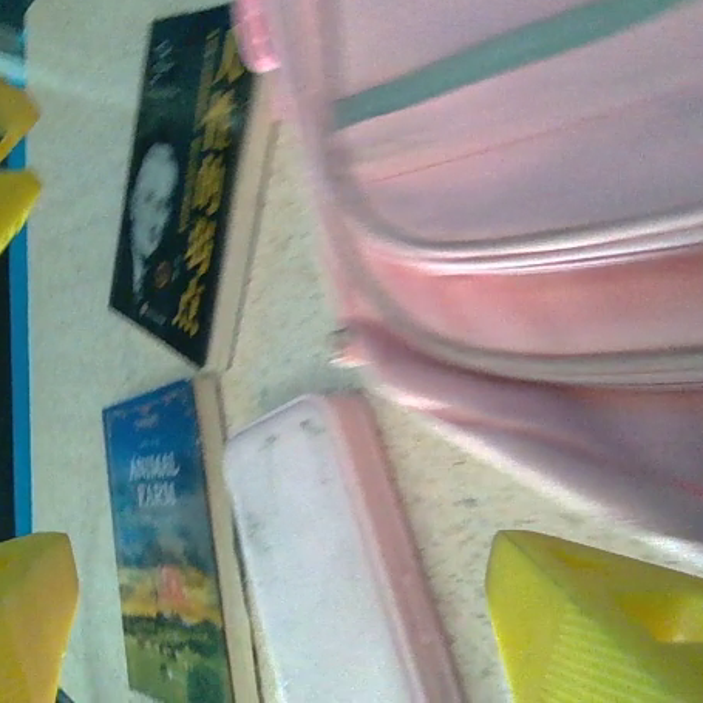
1. Is the strip of image to the left of the book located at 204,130 wider than the strip to its right?
no
2. If the gripper and the book were listed in the camera's left-to-right order, would the book come last?
no
3. Taking min over x of the image's centre point and the bag located at 532,138, which would be picked, the object or the centre?
the centre
